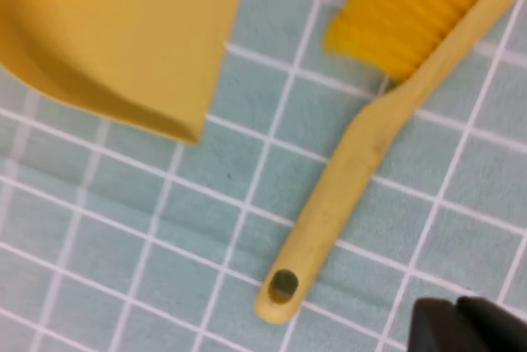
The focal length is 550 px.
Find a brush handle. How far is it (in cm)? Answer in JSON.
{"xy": [372, 133], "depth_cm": 28.8}
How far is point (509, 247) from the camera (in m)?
0.297
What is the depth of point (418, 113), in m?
0.299
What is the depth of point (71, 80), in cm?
33.3
